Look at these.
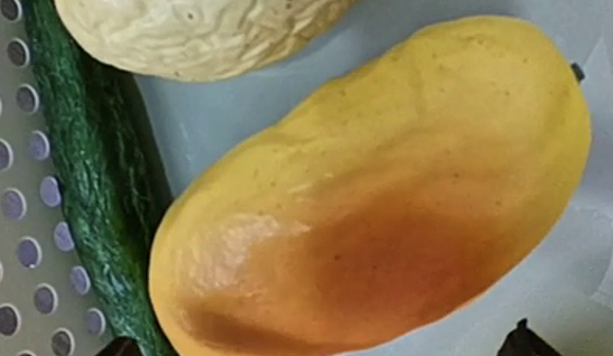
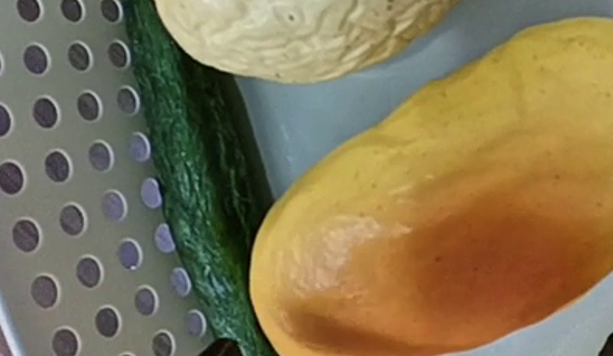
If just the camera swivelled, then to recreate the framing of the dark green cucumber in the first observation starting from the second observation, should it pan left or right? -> Right
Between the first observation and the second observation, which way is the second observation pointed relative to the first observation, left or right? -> Left
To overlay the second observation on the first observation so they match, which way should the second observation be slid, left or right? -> Left
